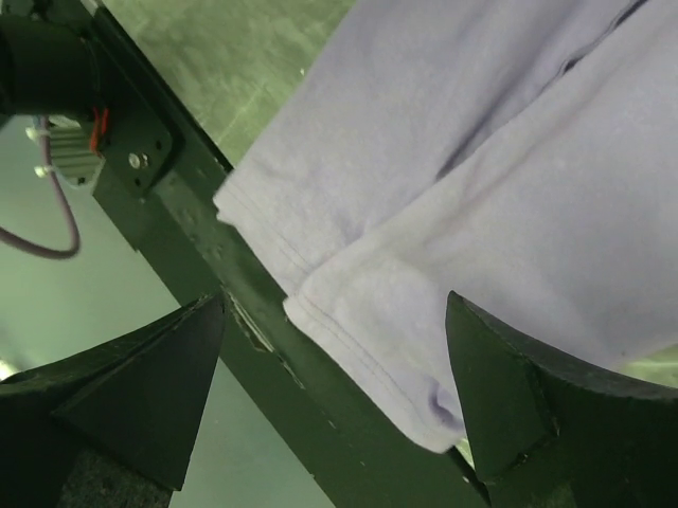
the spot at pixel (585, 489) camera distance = 65 mm
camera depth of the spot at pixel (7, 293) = 495 mm
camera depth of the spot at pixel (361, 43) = 216 mm
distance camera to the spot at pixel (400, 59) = 209 mm
